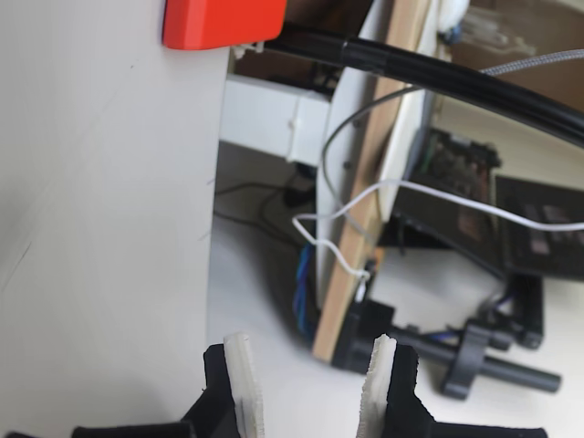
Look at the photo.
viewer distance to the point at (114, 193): 271 millimeters.
